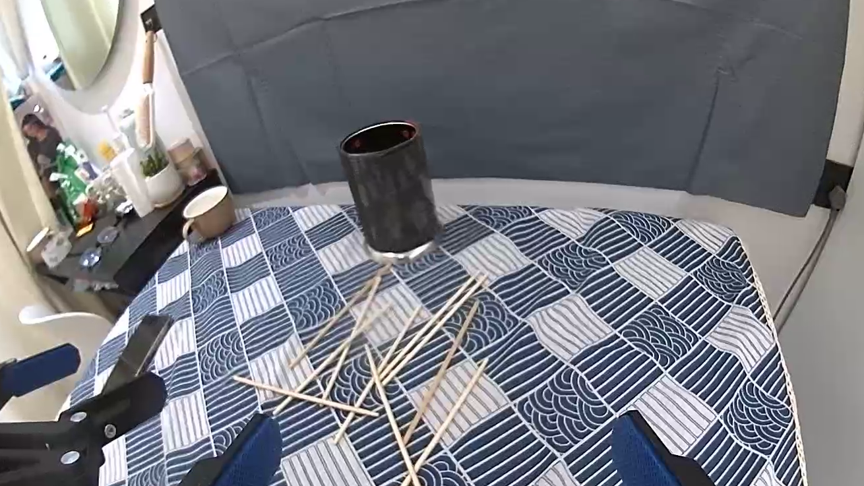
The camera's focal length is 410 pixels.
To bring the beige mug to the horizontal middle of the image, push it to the right.
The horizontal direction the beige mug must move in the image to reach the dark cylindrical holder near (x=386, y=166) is right.
